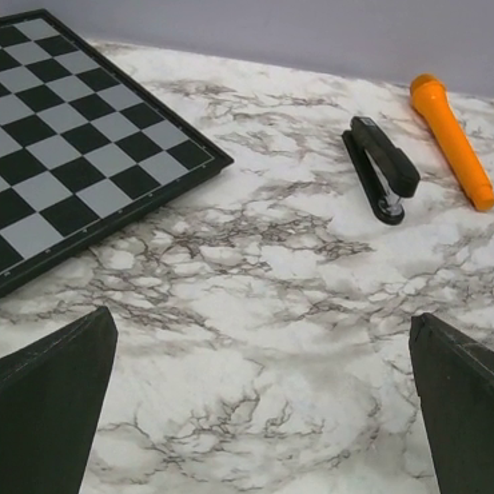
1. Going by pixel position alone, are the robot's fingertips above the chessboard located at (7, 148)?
no
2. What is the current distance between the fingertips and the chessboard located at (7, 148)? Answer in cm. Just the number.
42.0
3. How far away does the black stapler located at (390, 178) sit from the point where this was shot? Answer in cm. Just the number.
56.2
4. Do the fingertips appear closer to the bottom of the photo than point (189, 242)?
yes
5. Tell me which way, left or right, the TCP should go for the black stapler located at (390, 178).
right
